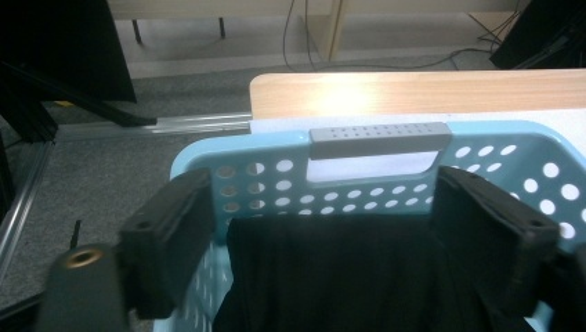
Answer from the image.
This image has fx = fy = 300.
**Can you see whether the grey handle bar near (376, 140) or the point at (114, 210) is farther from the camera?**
The point at (114, 210)

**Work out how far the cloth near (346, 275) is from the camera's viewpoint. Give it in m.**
About 0.155 m

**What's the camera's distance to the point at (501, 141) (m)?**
About 0.173 m

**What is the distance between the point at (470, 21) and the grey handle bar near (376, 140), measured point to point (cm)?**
About 229.3 cm

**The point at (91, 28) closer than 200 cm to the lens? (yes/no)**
Yes

